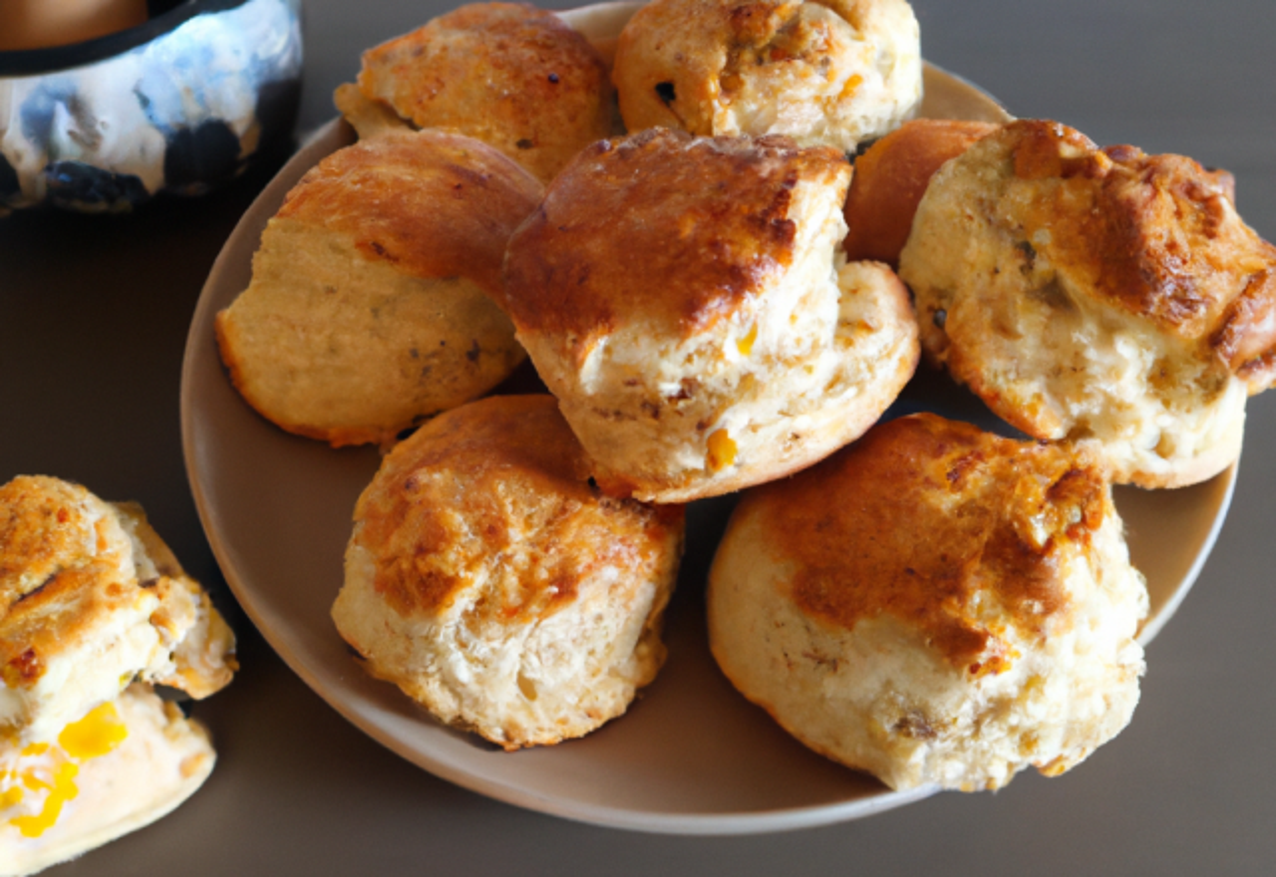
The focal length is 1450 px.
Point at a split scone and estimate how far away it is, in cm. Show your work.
Location: (936, 606)
Edges: (712, 583), (1135, 626)
Apparent span = sqrt((1135 - 712)**2 + (626 - 583)**2) = 425 px
Actual span ~ 7.0 cm
Distance from the camera = focal length * actual span / apparent span = 1450 * 7.0 / 425 = 23.9 cm
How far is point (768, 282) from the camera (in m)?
0.228
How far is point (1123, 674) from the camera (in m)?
0.240
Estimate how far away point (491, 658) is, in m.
0.245
